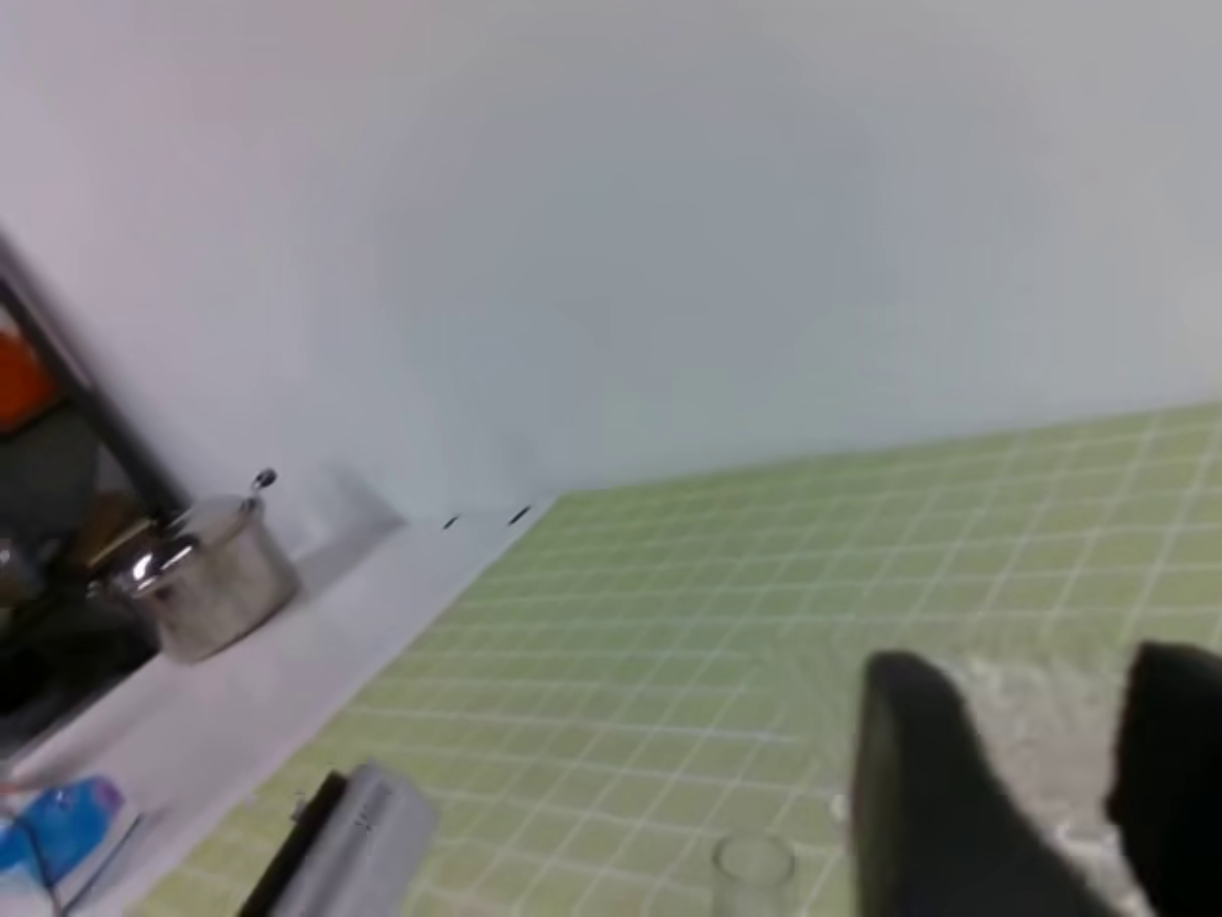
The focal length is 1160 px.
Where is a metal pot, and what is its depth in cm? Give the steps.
Pixel: (210, 577)
Endpoints: (181, 517), (252, 627)
Size in pixels = √((252 - 181)² + (627 - 517)²) = 131 px
Real size ≈ 17.0 cm
Distance = focal length × real size / size in pixels = 1160 × 17.0 / 131 = 150.5 cm
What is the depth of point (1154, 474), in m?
0.751
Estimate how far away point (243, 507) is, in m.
1.500
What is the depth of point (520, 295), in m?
1.172
